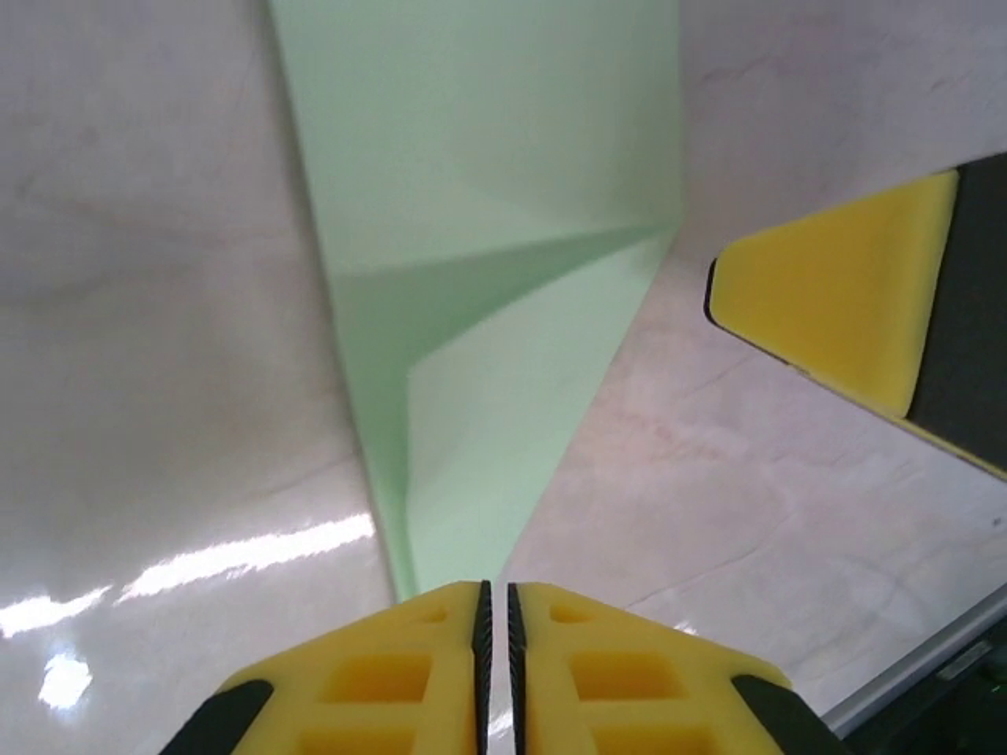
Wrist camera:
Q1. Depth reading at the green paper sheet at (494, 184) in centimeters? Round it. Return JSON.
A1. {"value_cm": 14}

